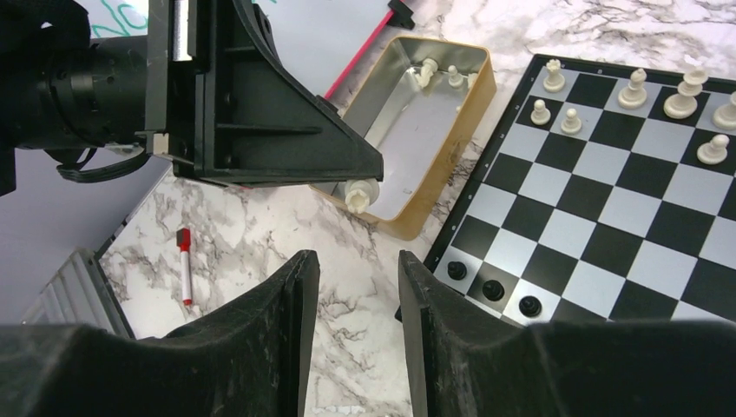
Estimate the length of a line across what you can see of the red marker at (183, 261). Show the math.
True span: about 10.1 cm
Edge pixels: (183, 228), (184, 304)
Span in pixels = sqrt((184 - 183)^2 + (304 - 228)^2) = 76 px
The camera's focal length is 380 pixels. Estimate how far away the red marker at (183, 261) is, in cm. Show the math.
Depth = focal length * true span / span in pixels = 380 * 10.1 / 76 = 50.5 cm
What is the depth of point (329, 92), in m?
0.45
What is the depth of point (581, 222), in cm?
29.0
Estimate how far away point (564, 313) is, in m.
0.27
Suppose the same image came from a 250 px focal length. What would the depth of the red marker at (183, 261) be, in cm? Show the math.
Depth = focal length * true span / span in pixels = 250 * 10.1 / 76 = 33.2 cm
